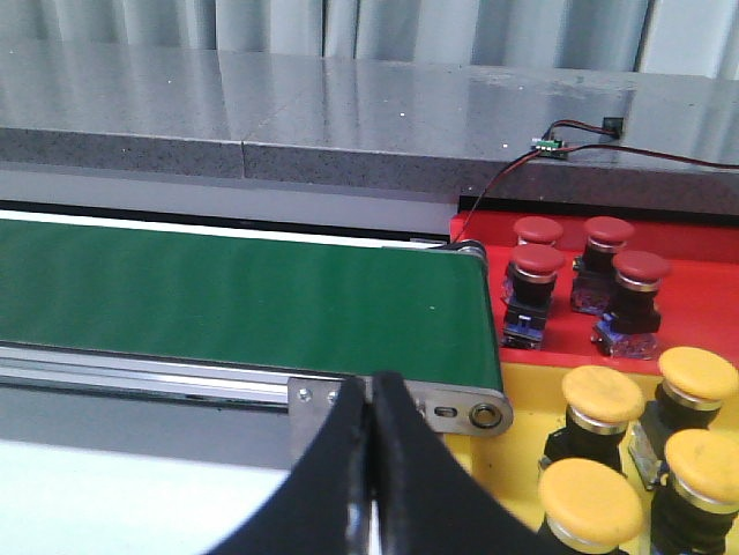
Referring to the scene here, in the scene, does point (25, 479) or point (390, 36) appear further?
point (390, 36)

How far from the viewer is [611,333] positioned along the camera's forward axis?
1.351ft

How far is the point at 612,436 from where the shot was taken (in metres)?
0.272

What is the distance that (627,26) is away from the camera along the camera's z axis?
1.061 metres

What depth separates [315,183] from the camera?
571mm

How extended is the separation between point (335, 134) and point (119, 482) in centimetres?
39.1

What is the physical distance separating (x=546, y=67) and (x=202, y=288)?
3.143 feet

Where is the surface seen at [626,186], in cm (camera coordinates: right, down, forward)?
(24.2, -7.2, 53.3)

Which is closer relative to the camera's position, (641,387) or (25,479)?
(25,479)

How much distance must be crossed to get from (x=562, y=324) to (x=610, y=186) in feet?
0.518

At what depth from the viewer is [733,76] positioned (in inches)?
40.79

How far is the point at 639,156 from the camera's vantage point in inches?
21.62

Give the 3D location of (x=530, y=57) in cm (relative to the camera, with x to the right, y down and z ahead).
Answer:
(32.0, -40.1, 111.1)

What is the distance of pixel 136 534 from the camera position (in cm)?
28.8

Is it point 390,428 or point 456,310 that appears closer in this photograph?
point 390,428

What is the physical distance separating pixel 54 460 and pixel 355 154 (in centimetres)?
35.4

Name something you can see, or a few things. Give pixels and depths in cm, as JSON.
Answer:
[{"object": "small circuit board", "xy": [546, 143], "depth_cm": 54.1}, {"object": "green conveyor belt", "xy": [231, 301], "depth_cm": 35.2}, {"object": "yellow tray", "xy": [522, 437], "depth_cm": 35.1}, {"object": "red tray", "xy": [694, 304], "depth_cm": 49.4}]

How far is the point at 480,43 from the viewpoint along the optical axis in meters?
1.100
